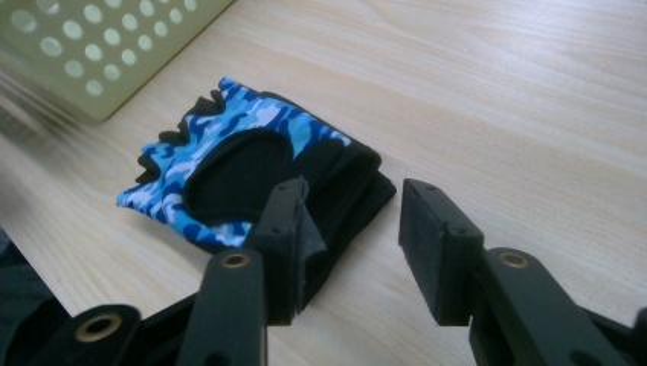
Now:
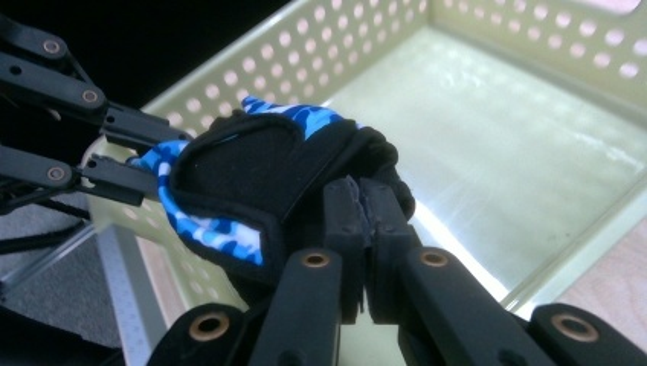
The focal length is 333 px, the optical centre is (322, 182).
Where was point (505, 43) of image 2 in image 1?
out of view
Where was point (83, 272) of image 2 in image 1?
out of view
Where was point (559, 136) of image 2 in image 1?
out of view
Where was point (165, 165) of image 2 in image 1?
moved
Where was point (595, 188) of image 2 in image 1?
out of view
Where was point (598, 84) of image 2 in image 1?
out of view
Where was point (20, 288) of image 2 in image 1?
out of view
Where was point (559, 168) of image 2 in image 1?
out of view
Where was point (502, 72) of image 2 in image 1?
out of view
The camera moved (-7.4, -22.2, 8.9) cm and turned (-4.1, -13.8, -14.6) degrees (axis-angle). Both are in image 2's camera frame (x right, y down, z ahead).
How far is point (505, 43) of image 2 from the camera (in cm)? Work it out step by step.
In image 1: out of view, so can't triangulate
Estimated depth ≈ 24.4 cm
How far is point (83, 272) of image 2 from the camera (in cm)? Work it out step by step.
In image 1: out of view, so can't triangulate
Estimated depth ≈ 110.7 cm
